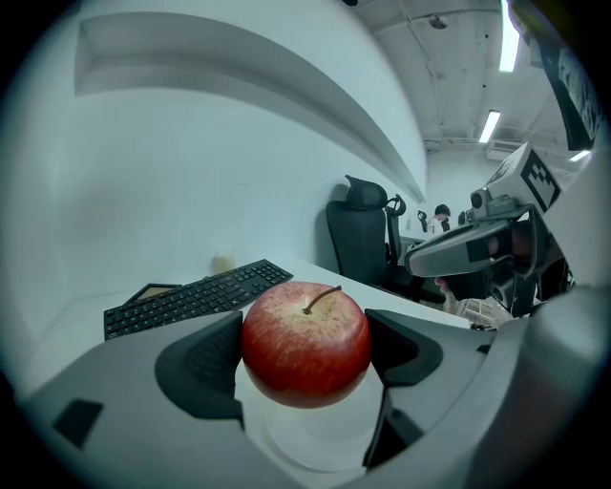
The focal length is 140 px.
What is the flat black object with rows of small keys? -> A computer keyboard
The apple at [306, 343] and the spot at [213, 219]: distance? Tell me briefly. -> 44.9 cm
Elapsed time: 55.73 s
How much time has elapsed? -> 55.73 seconds have elapsed.
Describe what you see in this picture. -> Your gripper is holding a red apple above a white round dish, with a black keyboard on a white table, a black office chair, another robotic device and a person in the background.
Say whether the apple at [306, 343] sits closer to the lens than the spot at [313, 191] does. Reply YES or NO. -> YES.
